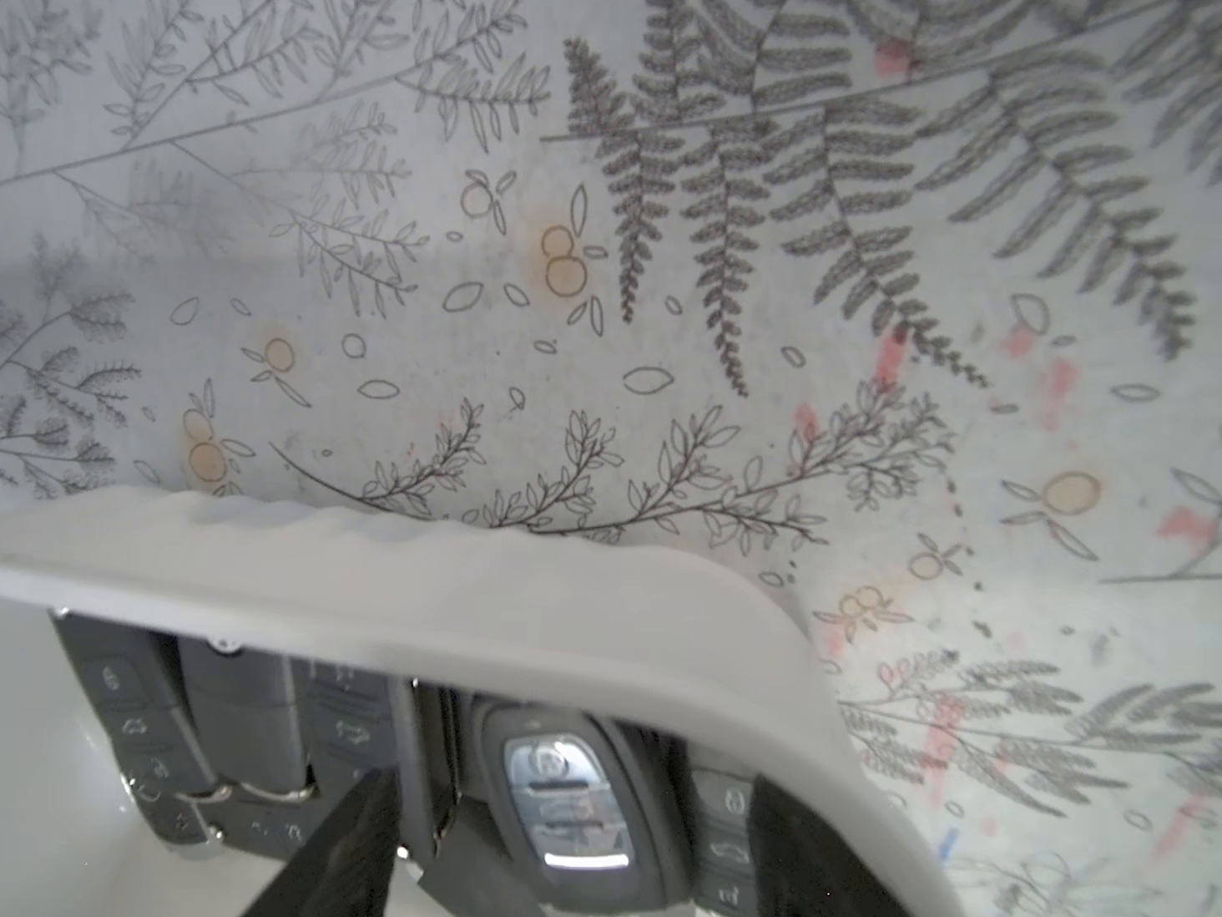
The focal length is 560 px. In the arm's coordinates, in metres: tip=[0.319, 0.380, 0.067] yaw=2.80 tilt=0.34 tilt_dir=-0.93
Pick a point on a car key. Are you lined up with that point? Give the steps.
Car key: pixel (574, 813)
Spot straight below the gripper: (631, 640)
Offset right in the image ~ -0.006 m
Offset up in the image ~ -0.024 m
Image right, in the arm's axes = (cos(yaw), sin(yaw)) = (cos(2.80), sin(2.80)) = (-0.942, 0.335)
Image up, in the arm's axes = (-sin(yaw), cos(yaw)) = (-0.335, -0.942)
Move = offset right * image right + offset up * image up = -0.006 * (-0.942, 0.335) + (-0.024) * (-0.335, -0.942) = (0.014, 0.021) m
New position = tip + move = (0.319, 0.380) + (0.014, 0.021) = (0.333, 0.401) m
Distance to move = sqrt(0.014**2 + 0.021**2) = 0.025 m
Lined up (within 0.02 m)? 0.025 >= 0.02, so no
